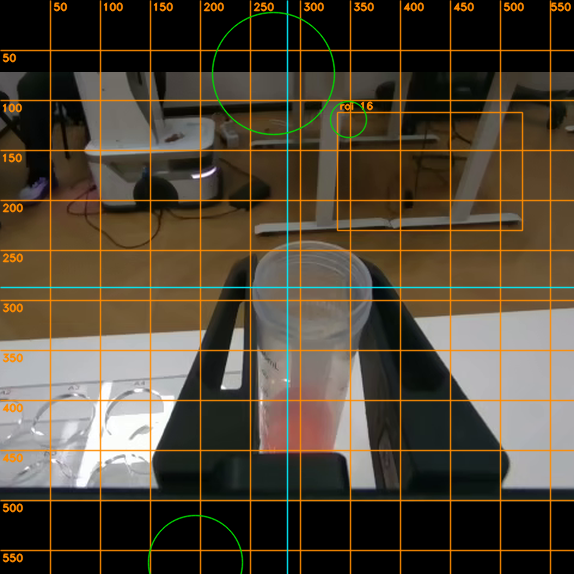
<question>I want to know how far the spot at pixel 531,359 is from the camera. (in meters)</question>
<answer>0.31m.</answer>
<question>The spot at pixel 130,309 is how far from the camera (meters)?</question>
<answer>1.33m.</answer>
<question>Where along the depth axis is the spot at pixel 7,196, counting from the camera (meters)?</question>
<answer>1.94m.</answer>
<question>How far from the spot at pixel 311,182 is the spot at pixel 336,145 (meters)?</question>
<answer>0.60m.</answer>
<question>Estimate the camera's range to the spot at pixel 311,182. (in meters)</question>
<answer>2.03m.</answer>
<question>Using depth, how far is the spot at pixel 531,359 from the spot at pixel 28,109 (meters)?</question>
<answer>2.20m.</answer>
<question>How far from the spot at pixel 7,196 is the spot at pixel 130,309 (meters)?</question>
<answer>1.22m.</answer>
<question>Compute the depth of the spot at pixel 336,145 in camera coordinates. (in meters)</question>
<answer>1.43m.</answer>
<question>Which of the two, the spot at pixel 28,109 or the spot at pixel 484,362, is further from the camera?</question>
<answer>The spot at pixel 28,109.</answer>
